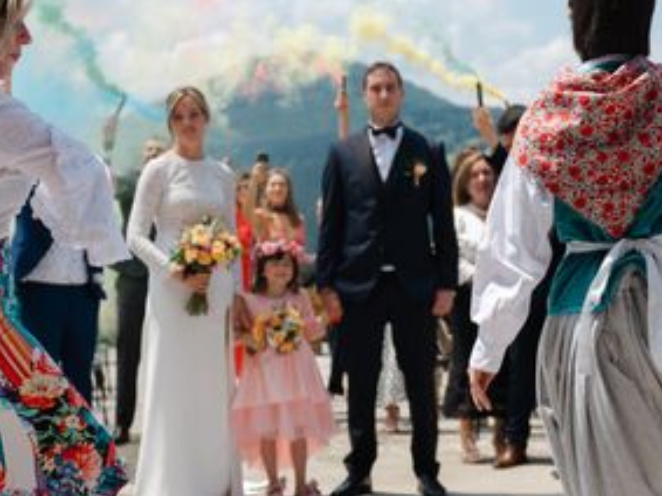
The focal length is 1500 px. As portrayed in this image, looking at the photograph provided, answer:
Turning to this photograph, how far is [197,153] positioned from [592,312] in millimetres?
4442

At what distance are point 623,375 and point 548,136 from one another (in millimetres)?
715

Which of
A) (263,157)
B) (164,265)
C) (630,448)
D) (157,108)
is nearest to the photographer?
(630,448)

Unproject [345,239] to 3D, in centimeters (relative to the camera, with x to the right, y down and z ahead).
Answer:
(8, -5, 855)

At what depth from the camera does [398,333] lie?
847 cm

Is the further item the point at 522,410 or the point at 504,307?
the point at 522,410

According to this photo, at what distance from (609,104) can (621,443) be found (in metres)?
0.96

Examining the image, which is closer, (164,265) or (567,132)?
(567,132)

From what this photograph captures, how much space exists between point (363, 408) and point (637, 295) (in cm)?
426

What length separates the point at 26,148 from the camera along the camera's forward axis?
13.1 ft

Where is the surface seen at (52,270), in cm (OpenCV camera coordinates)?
(-145, 11, 775)

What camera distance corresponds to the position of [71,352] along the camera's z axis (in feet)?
26.0

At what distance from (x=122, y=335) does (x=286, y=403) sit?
3460 millimetres

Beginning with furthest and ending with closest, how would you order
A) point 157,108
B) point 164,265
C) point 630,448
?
point 157,108 > point 164,265 > point 630,448

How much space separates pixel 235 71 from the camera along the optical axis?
48.7ft

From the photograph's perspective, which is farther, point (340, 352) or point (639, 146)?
point (340, 352)

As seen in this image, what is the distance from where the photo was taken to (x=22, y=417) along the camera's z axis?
13.5ft

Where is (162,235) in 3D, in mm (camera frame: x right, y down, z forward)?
(-946, -72, 8412)

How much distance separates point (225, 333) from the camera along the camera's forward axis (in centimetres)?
846

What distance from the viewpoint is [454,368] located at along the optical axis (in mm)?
11382

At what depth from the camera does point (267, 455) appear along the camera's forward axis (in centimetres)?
845

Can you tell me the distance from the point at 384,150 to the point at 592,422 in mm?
4340

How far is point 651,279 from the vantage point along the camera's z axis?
4276 mm
